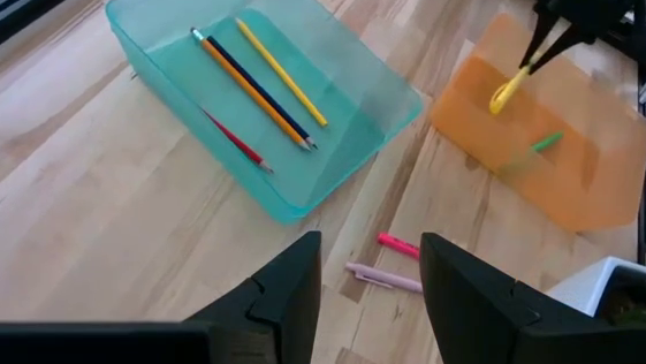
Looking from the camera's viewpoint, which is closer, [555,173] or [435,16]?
[555,173]

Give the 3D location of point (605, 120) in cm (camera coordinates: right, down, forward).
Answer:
(40.4, -8.8, 50.7)

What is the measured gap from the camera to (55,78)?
1.189 feet

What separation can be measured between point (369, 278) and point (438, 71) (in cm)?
30.5

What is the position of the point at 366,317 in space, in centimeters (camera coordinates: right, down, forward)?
(4.1, 12.5, 34.2)

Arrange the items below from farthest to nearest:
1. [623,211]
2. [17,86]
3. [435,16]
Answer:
[435,16] > [623,211] > [17,86]

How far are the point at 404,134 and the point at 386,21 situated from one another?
0.605 feet

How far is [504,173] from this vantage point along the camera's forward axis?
0.442 meters

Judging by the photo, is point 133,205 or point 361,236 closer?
point 133,205

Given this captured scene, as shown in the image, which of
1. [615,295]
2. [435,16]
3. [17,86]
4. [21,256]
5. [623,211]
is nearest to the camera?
[615,295]

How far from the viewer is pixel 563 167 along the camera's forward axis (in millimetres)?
488

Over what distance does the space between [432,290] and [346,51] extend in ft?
1.201

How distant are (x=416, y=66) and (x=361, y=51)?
0.128 m

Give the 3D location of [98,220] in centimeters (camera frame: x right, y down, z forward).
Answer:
(-18.9, 3.3, 32.2)

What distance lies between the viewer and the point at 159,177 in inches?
13.75

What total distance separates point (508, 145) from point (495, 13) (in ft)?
1.016

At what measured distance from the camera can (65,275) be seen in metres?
0.300

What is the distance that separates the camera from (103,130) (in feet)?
1.160

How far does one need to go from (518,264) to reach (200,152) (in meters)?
0.362

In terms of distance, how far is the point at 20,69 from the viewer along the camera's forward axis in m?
0.357

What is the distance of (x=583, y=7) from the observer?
390 mm

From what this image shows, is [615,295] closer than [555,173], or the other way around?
[615,295]

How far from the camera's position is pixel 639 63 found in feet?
2.138
